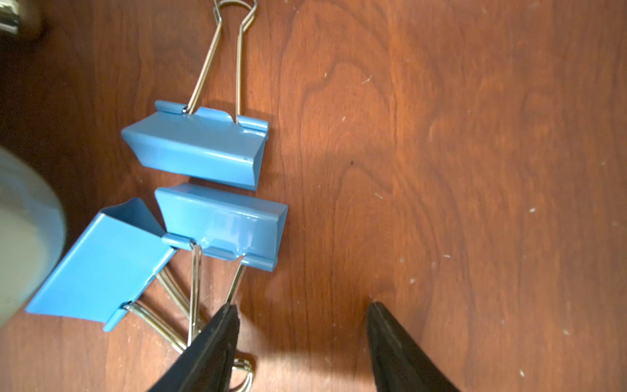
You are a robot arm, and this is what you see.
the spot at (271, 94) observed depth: 10.2 cm
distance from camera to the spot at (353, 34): 9.9 cm
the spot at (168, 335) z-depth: 10.5 cm
